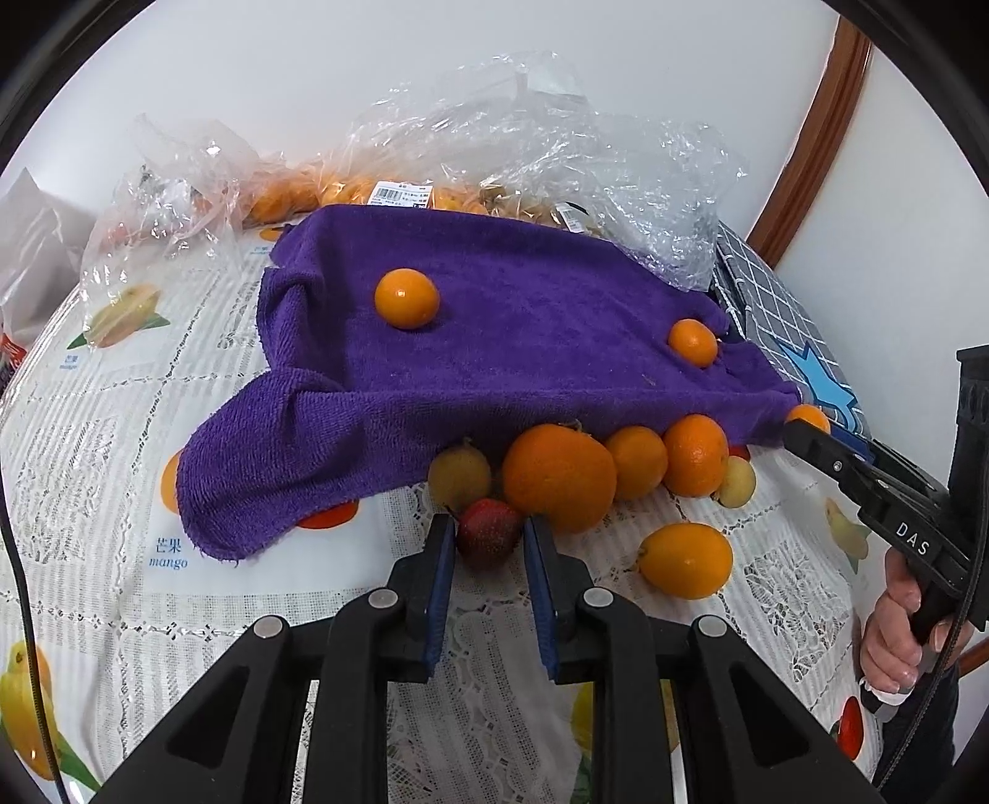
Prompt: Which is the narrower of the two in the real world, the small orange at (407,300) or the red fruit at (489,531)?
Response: The red fruit

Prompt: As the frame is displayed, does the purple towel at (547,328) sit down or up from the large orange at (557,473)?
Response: Up

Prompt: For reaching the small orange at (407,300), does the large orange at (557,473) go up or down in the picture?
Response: Up

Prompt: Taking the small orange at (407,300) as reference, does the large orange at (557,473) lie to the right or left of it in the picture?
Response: Right

